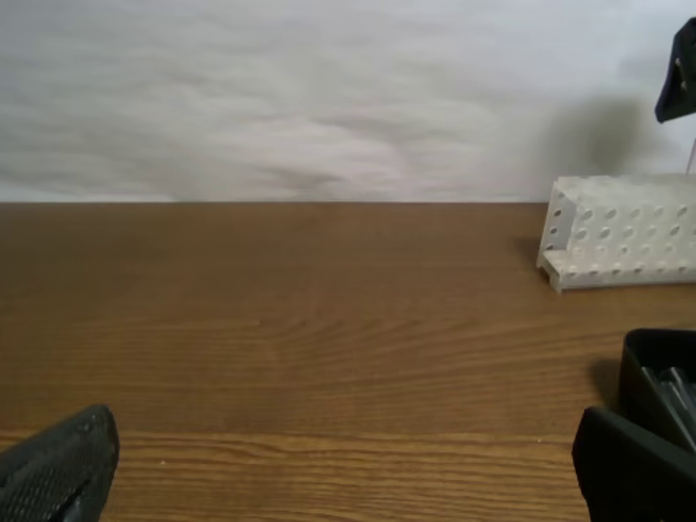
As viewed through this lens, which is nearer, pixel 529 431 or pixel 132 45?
pixel 529 431

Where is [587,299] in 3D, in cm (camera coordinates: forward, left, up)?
(44.1, -22.5, -3.6)

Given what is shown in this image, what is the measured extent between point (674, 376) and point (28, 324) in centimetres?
52.6

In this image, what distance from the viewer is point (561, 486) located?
275 mm

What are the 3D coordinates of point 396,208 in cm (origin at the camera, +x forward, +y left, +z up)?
(62.4, -6.4, 7.0)

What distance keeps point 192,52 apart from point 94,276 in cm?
29.0

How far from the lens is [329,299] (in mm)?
445

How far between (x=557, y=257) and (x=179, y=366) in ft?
1.173

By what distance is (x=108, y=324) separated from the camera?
0.414 metres

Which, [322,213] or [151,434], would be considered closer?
[151,434]

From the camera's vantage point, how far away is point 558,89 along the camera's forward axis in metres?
0.567

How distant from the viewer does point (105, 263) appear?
1.667 feet

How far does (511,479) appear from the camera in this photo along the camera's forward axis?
0.279 metres

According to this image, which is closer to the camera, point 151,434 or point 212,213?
point 151,434

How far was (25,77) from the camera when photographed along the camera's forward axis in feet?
1.922

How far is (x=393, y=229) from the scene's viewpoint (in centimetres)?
57.1

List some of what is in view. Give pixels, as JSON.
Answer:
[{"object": "tray", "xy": [679, 406]}]

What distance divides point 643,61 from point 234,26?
1.578ft
